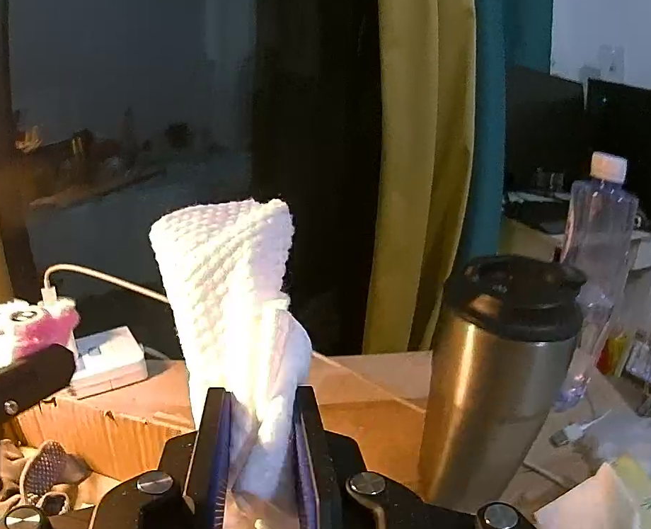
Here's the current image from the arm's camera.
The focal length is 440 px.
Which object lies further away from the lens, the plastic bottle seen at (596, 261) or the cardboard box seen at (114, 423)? the plastic bottle
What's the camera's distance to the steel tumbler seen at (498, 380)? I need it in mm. 215 millimeters
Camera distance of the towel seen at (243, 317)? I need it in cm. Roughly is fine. 12 centimeters
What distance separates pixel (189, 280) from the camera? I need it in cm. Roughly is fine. 13 centimeters
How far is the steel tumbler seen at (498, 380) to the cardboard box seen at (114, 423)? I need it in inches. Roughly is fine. 9 inches
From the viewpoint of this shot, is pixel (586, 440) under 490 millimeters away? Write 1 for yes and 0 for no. 1
